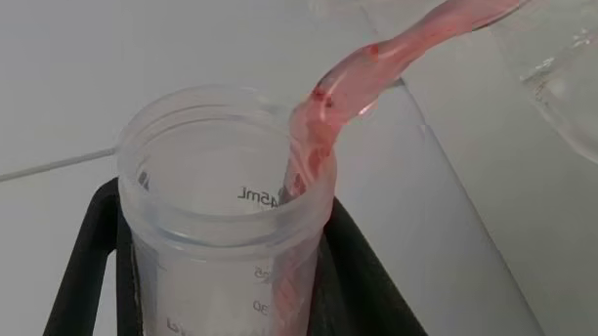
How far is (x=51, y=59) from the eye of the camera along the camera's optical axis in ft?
1.351

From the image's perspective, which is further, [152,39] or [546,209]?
[152,39]

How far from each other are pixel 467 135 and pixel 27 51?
0.288 metres

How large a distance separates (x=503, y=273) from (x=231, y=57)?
8.37 inches

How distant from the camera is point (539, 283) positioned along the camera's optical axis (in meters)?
0.357

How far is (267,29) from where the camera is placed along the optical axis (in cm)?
44.4

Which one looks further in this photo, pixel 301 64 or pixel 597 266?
pixel 301 64

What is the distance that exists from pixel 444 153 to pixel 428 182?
2.3cm

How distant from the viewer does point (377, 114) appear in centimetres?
40.2

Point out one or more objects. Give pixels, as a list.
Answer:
- tube [225,246]

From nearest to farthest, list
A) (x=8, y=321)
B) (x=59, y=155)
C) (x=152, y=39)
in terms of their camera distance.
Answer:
1. (x=8, y=321)
2. (x=59, y=155)
3. (x=152, y=39)

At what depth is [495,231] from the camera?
37.5 cm

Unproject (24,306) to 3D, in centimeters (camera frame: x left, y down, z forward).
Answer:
(14.9, 7.5, 31.9)

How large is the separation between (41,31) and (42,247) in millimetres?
170

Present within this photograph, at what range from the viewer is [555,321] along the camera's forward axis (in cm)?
35.0

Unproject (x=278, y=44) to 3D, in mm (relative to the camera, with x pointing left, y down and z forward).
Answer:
(16, -82, 438)

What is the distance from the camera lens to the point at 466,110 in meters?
0.397

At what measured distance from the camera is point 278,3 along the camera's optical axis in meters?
0.458
